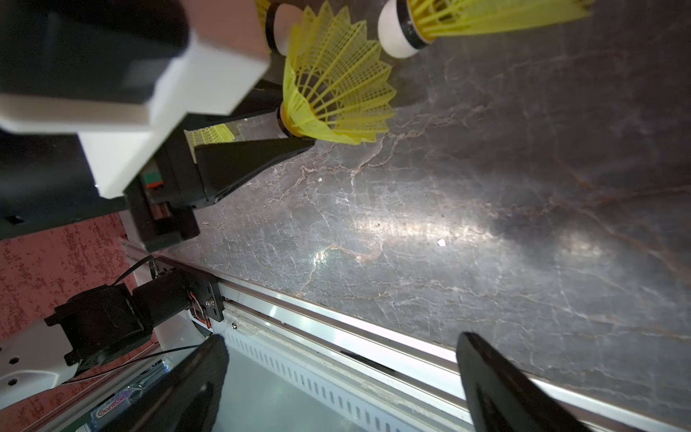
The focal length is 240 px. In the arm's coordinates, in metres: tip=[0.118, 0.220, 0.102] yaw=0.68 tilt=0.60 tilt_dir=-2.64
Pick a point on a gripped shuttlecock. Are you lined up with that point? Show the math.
Gripped shuttlecock: pixel (332, 99)
Where the gripper would land if lowered straight down: (418, 247)
Offset right in the image ≈ -0.047 m
Offset up in the image ≈ 0.088 m
Image right, in the arm's axes = (cos(yaw), sin(yaw)) = (cos(0.68), sin(0.68)) = (0.778, 0.629)
Image up, in the arm's axes = (-sin(yaw), cos(yaw)) = (-0.629, 0.778)
Move = offset right × image right + offset up × image up = -0.047 × (0.778, 0.629) + 0.088 × (-0.629, 0.778) = (-0.092, 0.039) m
Target = tip + move = (0.118, 0.220) + (-0.092, 0.039) = (0.026, 0.259) m
Distance to move = √((-0.092)² + 0.039²) = 0.100 m
Lined up (within 0.02 m)? 0.100 ≥ 0.02, so no
